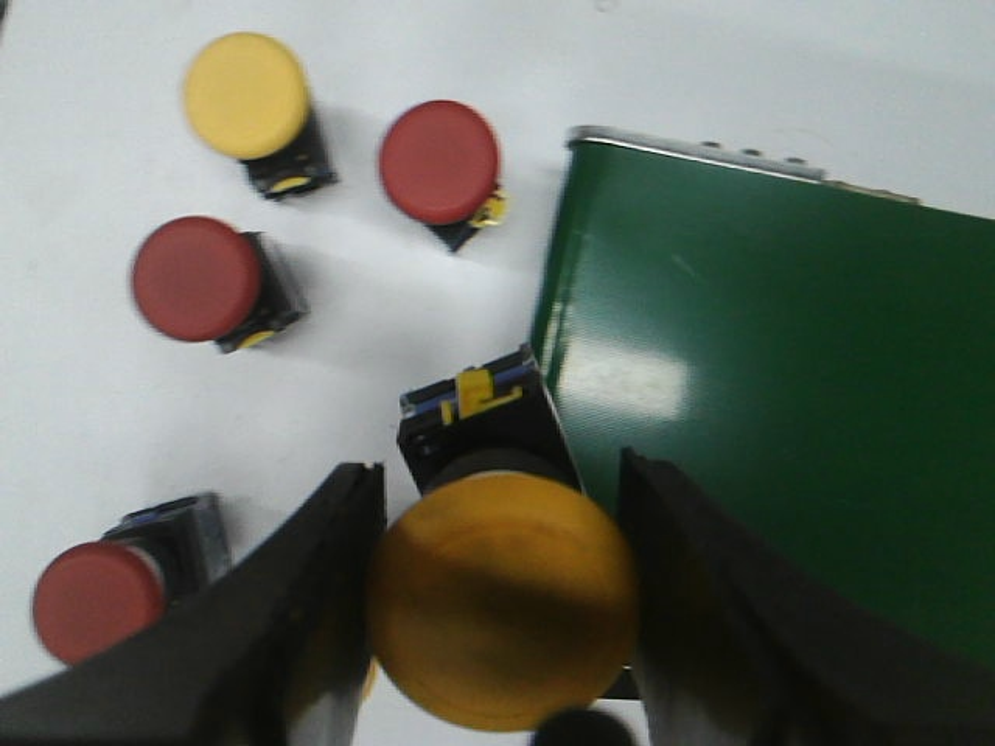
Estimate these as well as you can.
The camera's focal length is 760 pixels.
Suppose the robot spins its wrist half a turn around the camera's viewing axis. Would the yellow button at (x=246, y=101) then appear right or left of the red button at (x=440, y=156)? Right.
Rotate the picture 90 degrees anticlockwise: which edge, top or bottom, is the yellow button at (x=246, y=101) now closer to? Bottom.
